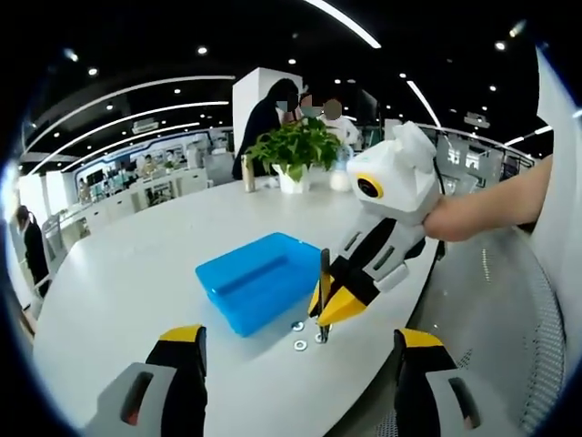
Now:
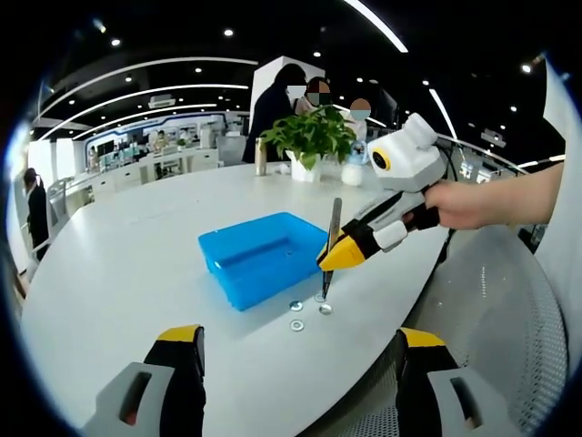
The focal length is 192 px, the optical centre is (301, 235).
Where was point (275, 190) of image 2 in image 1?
[266, 206]
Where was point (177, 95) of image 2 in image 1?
[160, 117]
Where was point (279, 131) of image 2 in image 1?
[263, 146]
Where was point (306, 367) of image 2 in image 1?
[312, 384]
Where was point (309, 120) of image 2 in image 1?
[291, 132]
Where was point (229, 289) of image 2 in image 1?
[230, 318]
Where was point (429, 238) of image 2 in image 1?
hidden
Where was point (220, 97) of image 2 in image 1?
[202, 116]
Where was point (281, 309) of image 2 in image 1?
[283, 331]
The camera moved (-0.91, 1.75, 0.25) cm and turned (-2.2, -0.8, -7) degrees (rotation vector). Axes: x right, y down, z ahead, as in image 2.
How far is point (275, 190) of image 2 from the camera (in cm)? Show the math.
Match in image 1: (266, 206)
Lens distortion: small
With the camera's turn undone = (266, 206) rotated by (2.2, 0.8, 7) degrees = (273, 195)
Shift in y = 195 - 190 = 5 px, too small to triangulate
Depth by eye ≈ 65.5 cm
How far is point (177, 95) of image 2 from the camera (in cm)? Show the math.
Match in image 1: (160, 117)
Lens distortion: too large to triangulate
Depth by eye ≈ 290.1 cm
